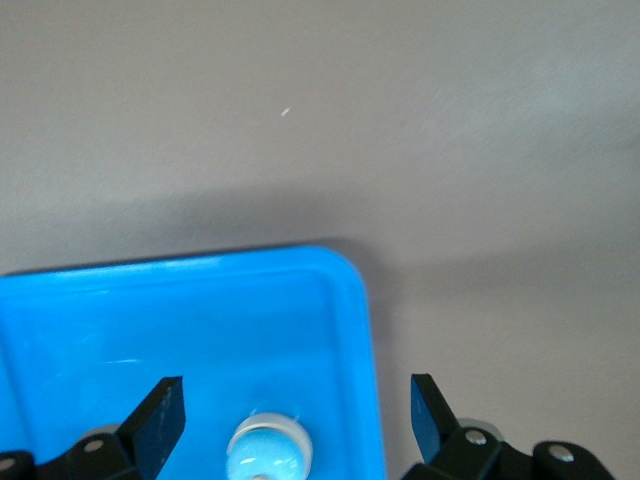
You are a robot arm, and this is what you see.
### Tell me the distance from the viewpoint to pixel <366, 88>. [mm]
255mm

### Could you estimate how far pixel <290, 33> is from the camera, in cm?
25.4cm

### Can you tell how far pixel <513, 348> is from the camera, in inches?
10.9in

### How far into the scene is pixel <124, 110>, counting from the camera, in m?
0.276m

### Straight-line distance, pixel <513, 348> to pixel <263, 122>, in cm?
23.9cm

